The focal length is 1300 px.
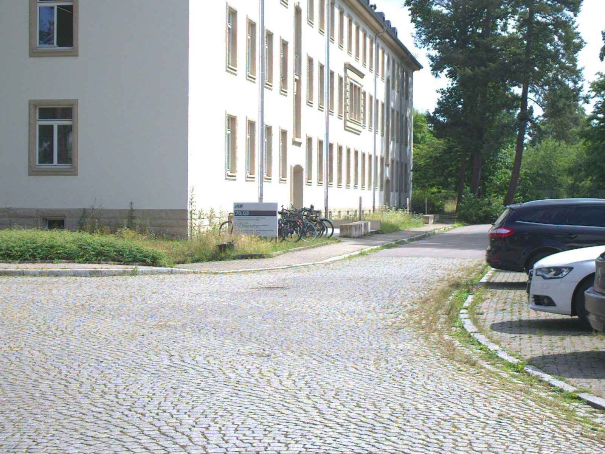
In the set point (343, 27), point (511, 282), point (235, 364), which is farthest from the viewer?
point (343, 27)

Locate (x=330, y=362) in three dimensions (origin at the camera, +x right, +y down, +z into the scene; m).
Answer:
(0.26, 1.24, 11.95)

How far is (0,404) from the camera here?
31.0ft

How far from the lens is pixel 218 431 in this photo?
8.25 meters

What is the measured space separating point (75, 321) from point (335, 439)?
7.76m

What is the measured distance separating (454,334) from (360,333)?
4.24 feet

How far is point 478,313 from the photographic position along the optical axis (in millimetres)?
17485

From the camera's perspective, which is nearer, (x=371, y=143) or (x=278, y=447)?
(x=278, y=447)

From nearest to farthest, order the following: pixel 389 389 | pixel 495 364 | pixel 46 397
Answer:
pixel 46 397, pixel 389 389, pixel 495 364

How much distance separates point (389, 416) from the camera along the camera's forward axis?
9.01m

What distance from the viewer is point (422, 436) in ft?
27.6

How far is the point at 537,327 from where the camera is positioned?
52.1 ft

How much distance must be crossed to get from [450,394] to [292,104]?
136 ft

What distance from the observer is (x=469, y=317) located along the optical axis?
16.9m

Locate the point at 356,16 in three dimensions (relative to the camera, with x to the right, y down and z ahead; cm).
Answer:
(278, -1085, 6725)

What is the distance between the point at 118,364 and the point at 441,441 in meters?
4.18

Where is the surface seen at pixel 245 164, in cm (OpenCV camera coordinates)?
(-193, -209, 4372)

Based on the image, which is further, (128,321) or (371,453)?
(128,321)

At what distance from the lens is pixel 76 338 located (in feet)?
44.9

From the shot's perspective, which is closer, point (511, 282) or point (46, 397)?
point (46, 397)

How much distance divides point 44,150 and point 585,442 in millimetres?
31912

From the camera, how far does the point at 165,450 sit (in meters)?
7.67

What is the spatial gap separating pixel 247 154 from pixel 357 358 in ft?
104
